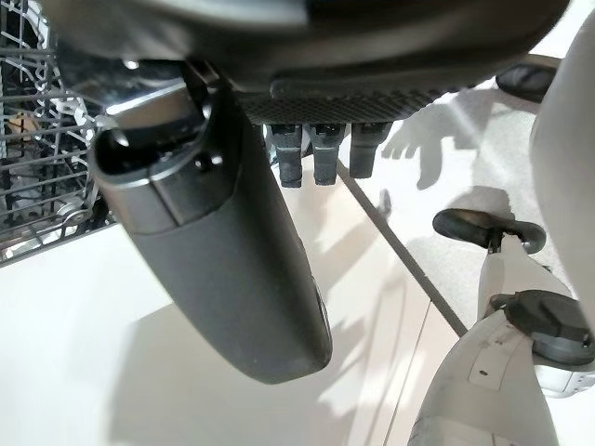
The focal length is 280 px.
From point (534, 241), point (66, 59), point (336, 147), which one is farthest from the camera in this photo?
point (534, 241)

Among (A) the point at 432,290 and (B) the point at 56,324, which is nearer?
(B) the point at 56,324

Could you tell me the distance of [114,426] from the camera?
0.237 metres

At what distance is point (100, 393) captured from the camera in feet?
0.797

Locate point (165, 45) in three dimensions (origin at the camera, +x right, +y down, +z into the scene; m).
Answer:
(-0.020, -0.029, 0.044)

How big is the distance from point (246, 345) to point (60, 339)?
0.262 meters

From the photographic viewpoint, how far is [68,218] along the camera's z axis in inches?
12.72

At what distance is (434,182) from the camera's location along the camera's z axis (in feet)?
2.140

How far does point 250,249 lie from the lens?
6.1cm

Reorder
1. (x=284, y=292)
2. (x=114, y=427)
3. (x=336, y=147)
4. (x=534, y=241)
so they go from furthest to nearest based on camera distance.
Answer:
(x=534, y=241) → (x=114, y=427) → (x=336, y=147) → (x=284, y=292)

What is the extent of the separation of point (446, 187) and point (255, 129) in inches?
26.98

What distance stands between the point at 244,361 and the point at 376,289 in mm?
553

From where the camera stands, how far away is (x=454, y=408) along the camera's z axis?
21.9 cm

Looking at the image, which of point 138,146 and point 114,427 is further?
point 114,427

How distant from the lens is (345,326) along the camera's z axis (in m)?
0.481

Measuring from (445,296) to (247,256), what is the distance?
30.59 inches

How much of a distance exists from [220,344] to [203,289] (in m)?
0.022

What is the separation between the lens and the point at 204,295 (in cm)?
6.4

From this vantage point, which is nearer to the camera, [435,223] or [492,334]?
[492,334]

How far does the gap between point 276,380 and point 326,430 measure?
0.337m

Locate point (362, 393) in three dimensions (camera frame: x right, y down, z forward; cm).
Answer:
(10.0, 24.6, 42.9)

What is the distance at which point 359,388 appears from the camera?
0.431 meters

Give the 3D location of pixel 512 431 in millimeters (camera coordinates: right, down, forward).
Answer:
(153, 142, 198)
